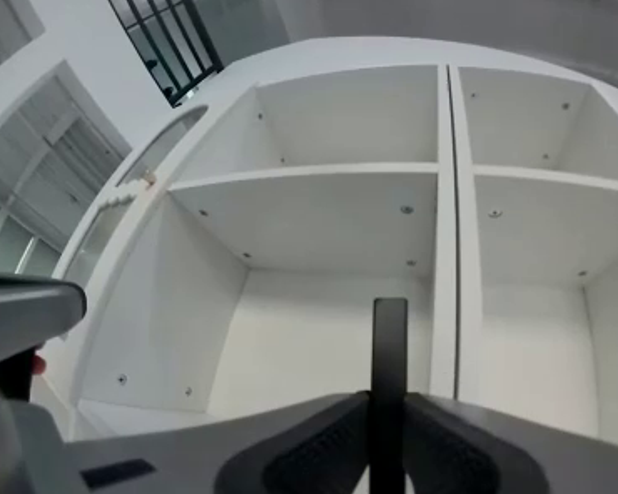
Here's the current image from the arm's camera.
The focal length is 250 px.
Query: So how far away from us is the spot at pixel (x=384, y=334) in this picture?
A. 1.9 inches
B. 4.2 inches
C. 0.9 inches
D. 8.9 inches
Result: B.
Query: So how far away from us is the spot at pixel (x=229, y=252) in this picture?
A. 42.4 inches
B. 4.6 inches
C. 20.2 inches
D. 9.7 inches
Result: C.
Query: So how far away from us is the spot at pixel (x=608, y=131) in this picture?
A. 16.2 inches
B. 7.7 inches
Result: B.
Query: So how far away from us is the spot at pixel (x=393, y=237) in this picture?
A. 26.4 inches
B. 12.8 inches
C. 54.6 inches
D. 6.2 inches
Result: B.
